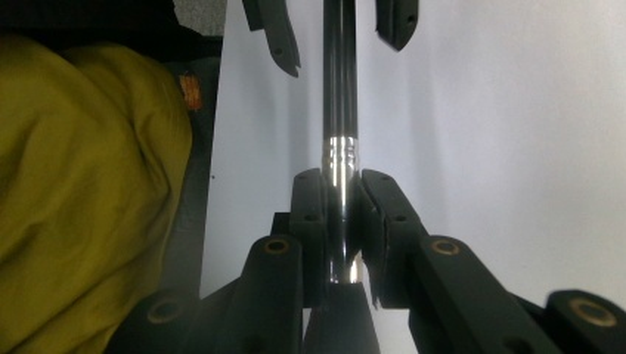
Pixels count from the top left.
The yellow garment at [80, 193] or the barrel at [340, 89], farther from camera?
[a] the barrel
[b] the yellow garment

b

